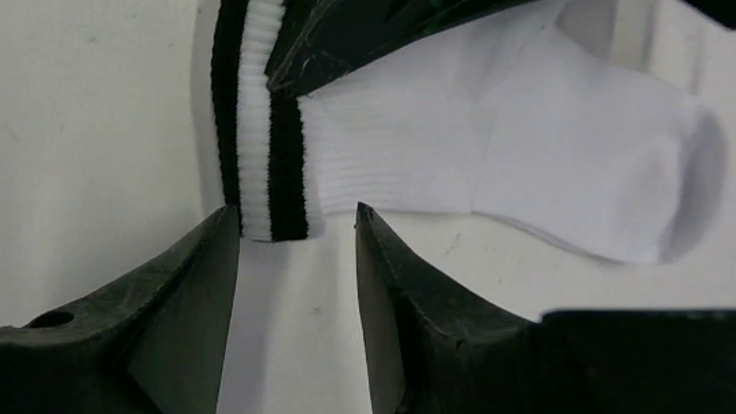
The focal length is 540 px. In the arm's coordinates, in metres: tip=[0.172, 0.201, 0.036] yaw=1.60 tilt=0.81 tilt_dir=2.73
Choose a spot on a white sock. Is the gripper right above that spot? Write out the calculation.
White sock: pixel (492, 117)
Going straight down, the gripper lands at: (277, 207)
Gap right in the picture ~ 0.097 m
Gap up in the picture ~ 0.022 m
Picture right, in the arm's axes = (cos(yaw), sin(yaw)) = (cos(1.60), sin(1.60)) = (-0.029, 1.000)
Picture up, in the arm's axes = (-sin(yaw), cos(yaw)) = (-1.000, -0.029)
Move = gap right * picture right + gap up * picture up = 0.097 * (-0.029, 1.000) + 0.022 * (-1.000, -0.029) = (-0.025, 0.096) m
New position = tip + move = (0.172, 0.201) + (-0.025, 0.096) = (0.147, 0.297) m
Length of the move = sqrt((-0.025)**2 + 0.096**2) = 0.099 m
Lined up (within 0.02 m)? 0.099 >= 0.02, so no
